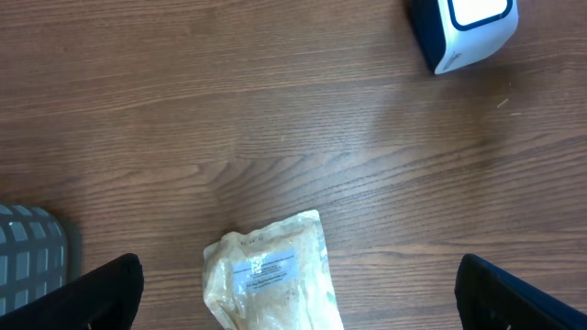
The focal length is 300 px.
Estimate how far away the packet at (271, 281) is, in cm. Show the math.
True size ≈ 14.1 cm
Edge pixels: (204, 295), (329, 269)
Size in the image = sqrt((329 - 204)^2 + (295 - 269)^2) = 128 px
Distance = focal length * true size / size in the image = 300 * 14.1 / 128 = 33.0 cm
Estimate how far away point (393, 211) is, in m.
0.361
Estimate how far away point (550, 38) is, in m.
0.391
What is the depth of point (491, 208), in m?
0.363
